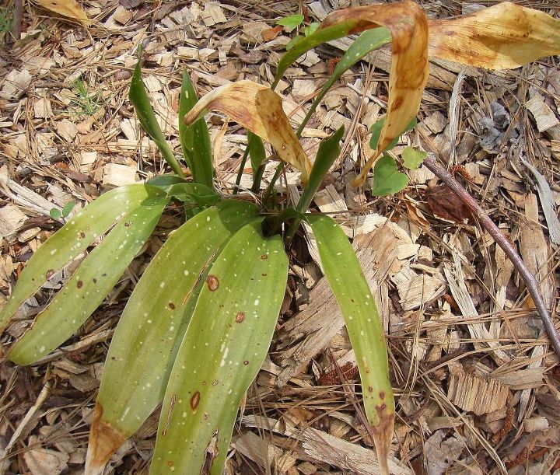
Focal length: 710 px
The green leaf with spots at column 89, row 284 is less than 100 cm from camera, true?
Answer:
Yes.
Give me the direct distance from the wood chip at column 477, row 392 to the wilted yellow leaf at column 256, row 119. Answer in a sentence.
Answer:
The wood chip at column 477, row 392 and the wilted yellow leaf at column 256, row 119 are 34.1 cm apart.
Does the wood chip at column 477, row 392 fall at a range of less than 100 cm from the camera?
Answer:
Yes.
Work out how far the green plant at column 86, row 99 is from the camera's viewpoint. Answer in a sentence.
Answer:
The distance between the lens and the green plant at column 86, row 99 is 83.4 cm.
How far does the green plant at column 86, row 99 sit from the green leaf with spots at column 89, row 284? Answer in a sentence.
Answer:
Measured in 3D, the distance from the green leaf with spots at column 89, row 284 to the green plant at column 86, row 99 is 29.2 cm.
